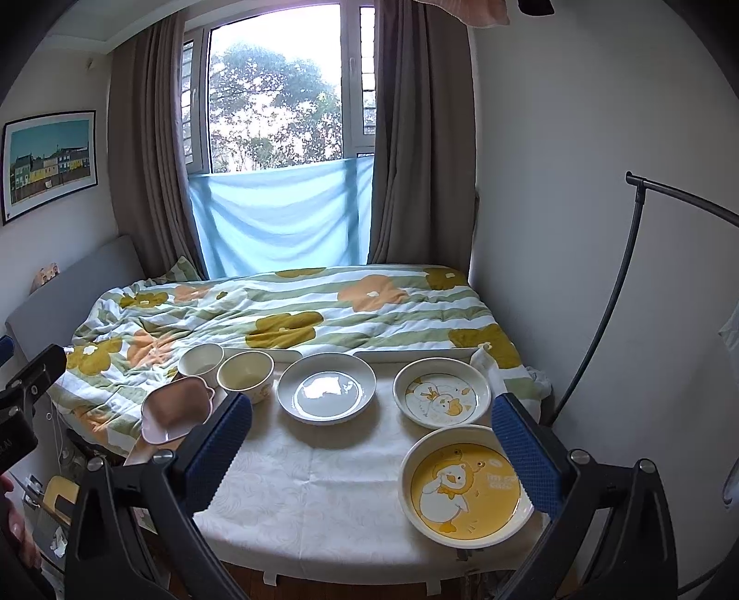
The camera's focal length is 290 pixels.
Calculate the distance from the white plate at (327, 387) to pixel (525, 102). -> 1245 mm
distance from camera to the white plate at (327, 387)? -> 526 mm
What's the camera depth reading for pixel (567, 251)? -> 741 mm
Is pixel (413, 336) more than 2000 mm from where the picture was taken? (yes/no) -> no
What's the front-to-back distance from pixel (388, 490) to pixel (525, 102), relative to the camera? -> 429 mm
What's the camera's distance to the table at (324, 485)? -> 349 mm
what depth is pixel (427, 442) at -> 372 mm
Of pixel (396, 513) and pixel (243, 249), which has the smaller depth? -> pixel (396, 513)
